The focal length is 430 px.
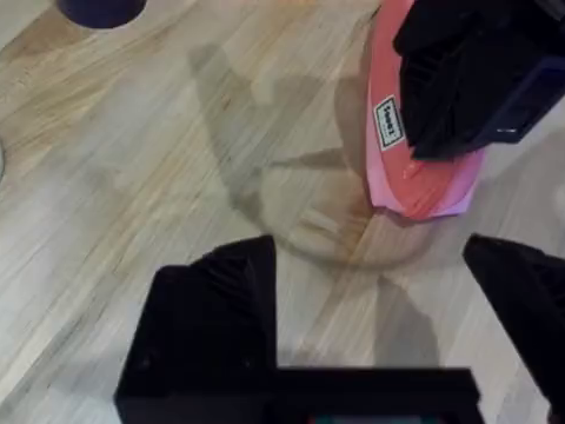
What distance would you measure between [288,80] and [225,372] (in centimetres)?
30.6

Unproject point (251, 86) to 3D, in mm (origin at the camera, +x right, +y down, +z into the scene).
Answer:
(-26, -104, 358)

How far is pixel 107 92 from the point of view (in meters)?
0.34

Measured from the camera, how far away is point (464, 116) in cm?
22.0

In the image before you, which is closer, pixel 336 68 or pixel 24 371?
pixel 24 371

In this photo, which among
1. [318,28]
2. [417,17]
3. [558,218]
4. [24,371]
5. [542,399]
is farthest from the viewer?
[318,28]

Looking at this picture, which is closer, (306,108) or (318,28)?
(306,108)

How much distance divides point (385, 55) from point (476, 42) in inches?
5.07

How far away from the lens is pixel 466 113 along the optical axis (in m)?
0.22

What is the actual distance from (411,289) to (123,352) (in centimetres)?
20.3

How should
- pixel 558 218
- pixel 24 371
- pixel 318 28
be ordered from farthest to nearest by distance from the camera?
1. pixel 318 28
2. pixel 558 218
3. pixel 24 371

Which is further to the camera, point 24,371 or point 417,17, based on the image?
point 24,371

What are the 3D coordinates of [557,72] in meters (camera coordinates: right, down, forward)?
(0.120, -0.061, 0.190)

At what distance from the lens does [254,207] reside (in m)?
0.32

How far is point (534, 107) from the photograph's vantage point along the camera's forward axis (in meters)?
0.20

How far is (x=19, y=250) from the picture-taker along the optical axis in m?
0.28

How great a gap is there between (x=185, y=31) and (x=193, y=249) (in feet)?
0.64

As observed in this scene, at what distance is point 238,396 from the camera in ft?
0.30

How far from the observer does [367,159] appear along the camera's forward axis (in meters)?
0.33

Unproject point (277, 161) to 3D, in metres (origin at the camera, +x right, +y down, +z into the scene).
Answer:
(-0.004, -0.039, 0.335)

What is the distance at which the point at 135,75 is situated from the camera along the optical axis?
1.135 ft

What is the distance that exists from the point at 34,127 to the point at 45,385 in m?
0.18

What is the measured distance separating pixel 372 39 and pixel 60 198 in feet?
0.97
